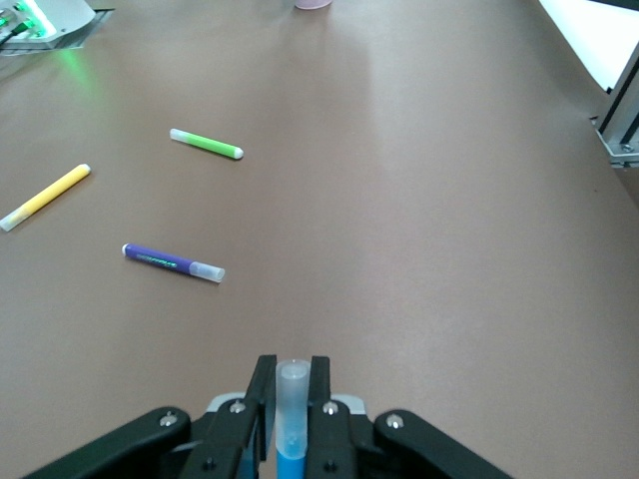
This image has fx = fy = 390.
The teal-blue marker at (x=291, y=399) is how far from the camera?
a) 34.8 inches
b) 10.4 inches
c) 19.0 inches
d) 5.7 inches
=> d
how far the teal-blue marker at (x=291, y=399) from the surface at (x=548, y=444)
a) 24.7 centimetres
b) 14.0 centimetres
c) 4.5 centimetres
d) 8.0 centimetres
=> a
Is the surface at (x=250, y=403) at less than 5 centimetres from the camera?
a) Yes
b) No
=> b
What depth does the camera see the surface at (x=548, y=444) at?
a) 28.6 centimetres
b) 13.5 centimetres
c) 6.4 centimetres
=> a
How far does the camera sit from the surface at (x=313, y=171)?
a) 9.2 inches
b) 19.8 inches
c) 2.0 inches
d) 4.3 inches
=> b
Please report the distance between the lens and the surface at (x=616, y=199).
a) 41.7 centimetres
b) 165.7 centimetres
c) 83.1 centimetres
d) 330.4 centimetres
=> a
